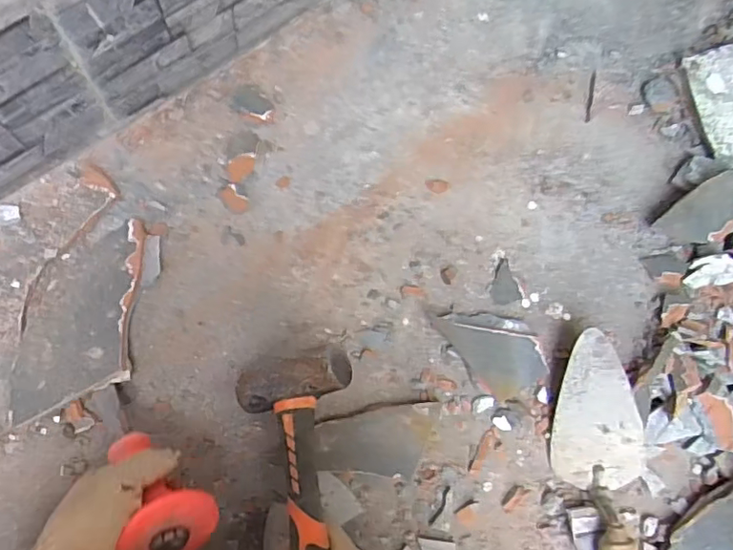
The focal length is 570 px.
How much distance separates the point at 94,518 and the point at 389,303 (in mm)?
322

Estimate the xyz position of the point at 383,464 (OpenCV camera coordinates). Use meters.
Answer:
(0.014, 0.176, 0.519)

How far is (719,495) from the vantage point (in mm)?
536

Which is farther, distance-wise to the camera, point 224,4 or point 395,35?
point 395,35

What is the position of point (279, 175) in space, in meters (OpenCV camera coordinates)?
(-0.088, -0.097, 0.563)

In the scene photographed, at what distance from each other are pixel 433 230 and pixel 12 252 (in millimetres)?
399

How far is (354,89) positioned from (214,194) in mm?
177

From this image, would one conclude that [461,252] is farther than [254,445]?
Yes

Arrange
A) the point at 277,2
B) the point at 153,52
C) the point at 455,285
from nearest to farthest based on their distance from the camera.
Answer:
the point at 153,52, the point at 277,2, the point at 455,285

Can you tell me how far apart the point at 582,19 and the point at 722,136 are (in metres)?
0.179

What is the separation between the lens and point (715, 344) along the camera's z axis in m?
0.568

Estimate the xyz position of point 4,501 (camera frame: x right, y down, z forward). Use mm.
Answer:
(-323, 202, 464)

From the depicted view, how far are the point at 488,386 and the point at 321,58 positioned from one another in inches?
14.29

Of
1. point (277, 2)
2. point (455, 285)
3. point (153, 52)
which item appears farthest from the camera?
point (455, 285)

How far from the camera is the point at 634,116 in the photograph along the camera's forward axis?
619 mm

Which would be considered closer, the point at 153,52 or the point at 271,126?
the point at 153,52

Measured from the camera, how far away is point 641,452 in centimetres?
54.1

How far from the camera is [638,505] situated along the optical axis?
0.554 m

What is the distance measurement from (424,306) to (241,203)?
20.2 centimetres

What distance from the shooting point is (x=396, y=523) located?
0.520 meters

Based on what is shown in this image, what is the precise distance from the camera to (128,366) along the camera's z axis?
0.493 meters

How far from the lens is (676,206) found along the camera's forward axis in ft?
1.938

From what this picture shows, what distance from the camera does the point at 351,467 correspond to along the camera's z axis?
1.687 ft
